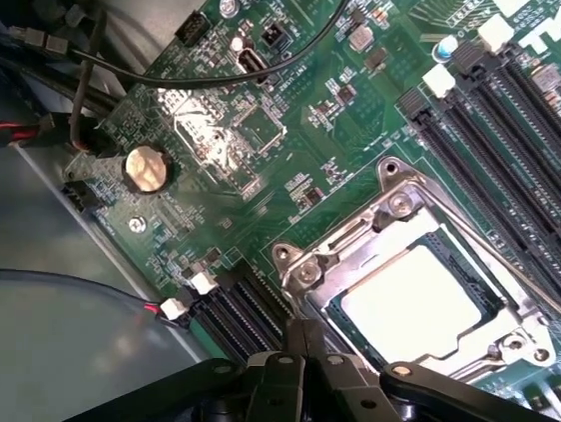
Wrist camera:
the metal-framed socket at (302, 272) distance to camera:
16.5 centimeters
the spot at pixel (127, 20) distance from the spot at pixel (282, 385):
17.2 centimeters
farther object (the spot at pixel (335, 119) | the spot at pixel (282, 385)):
The spot at pixel (335, 119)
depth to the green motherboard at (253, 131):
16.4 centimeters
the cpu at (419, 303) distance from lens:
15.5 centimeters
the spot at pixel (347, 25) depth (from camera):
14.8 centimeters
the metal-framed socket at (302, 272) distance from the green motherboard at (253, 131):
6.2 centimeters
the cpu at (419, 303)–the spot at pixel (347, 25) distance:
11.0 centimeters
